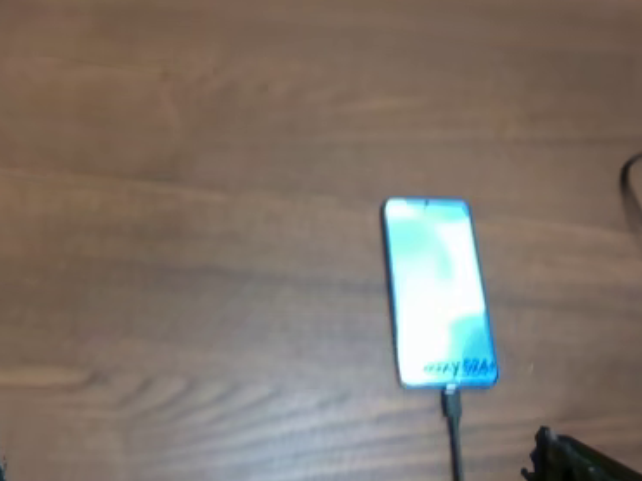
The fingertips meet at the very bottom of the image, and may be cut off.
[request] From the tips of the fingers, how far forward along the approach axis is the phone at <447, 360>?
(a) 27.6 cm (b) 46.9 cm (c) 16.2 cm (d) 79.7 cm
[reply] a
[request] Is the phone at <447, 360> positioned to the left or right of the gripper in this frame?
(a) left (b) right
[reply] b
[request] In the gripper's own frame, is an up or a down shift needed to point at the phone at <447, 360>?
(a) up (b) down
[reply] b
